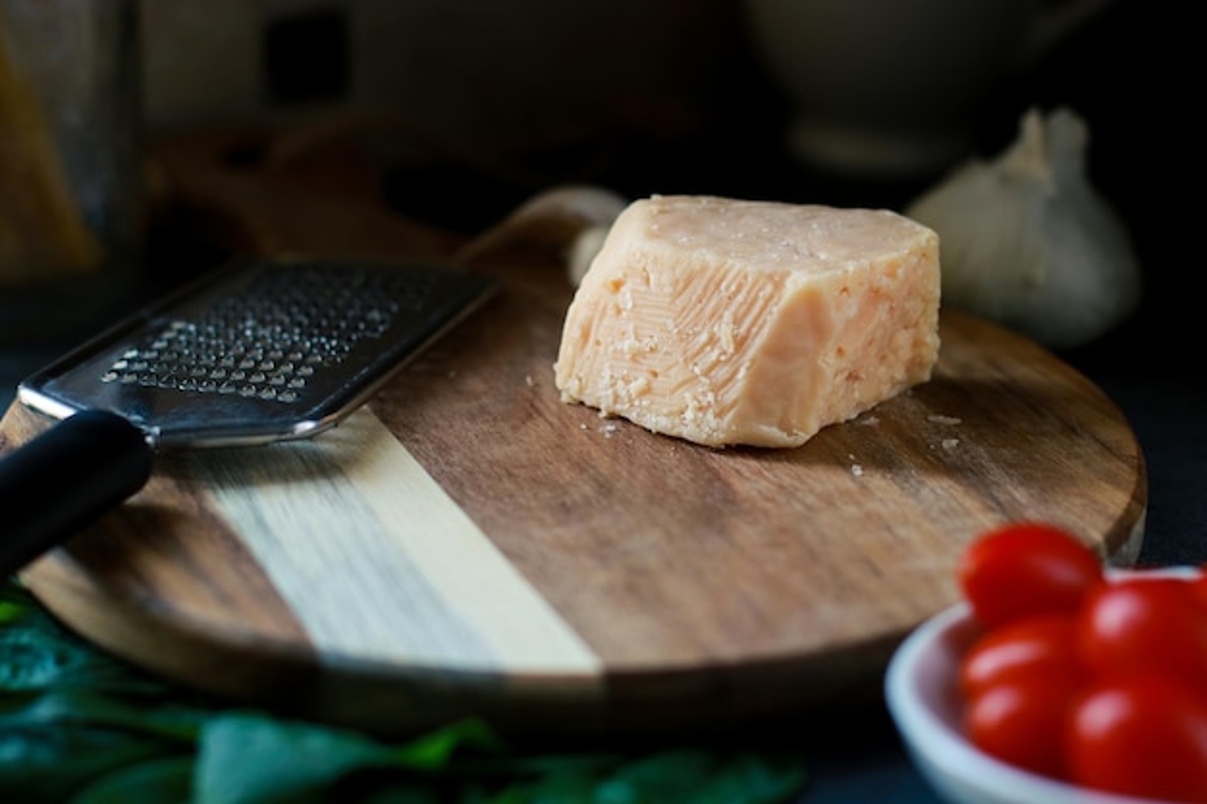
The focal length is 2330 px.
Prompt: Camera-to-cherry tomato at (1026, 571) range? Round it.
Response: ~42 cm

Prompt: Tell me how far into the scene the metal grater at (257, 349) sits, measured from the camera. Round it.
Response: ~54 cm

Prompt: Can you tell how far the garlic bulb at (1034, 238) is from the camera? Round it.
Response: ~61 cm

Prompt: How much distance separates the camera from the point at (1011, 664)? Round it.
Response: ~40 cm

